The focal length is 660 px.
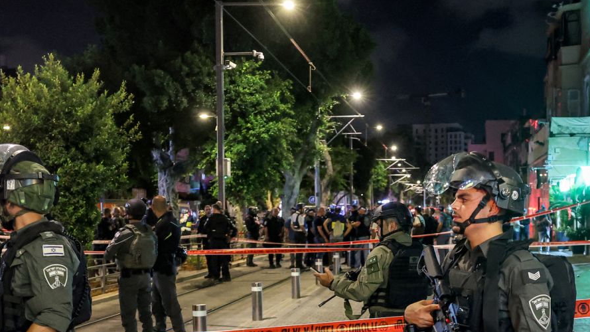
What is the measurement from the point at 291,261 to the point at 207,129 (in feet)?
23.3

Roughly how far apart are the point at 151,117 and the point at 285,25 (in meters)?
6.82

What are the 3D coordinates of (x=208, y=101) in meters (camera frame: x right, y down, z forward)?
(-3.32, -2.49, 25.64)

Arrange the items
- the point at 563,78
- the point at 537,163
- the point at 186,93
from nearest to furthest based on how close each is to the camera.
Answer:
the point at 186,93, the point at 563,78, the point at 537,163

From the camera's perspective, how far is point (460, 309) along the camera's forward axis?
2.61 m

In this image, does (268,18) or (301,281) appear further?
(268,18)

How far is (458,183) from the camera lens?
296 centimetres

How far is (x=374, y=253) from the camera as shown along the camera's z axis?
482cm

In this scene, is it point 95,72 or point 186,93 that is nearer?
point 95,72

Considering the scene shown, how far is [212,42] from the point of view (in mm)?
25657

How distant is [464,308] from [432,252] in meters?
0.33

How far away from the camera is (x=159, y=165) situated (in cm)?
2855

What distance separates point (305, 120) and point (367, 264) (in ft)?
82.9

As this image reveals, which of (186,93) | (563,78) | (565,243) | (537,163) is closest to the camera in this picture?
(565,243)

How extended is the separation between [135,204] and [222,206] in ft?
30.9

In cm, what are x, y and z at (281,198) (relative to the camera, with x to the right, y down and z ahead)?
(-73, 179, 3649)

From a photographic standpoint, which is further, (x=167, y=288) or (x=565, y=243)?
(x=565, y=243)

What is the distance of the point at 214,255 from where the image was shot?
53.5 ft

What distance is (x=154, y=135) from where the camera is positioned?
2758cm

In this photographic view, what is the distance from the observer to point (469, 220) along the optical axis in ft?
9.48

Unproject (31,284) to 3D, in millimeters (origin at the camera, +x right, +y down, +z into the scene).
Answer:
(-1237, 558, 3145)

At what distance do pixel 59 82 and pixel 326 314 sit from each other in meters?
8.06

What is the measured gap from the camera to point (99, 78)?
27005mm
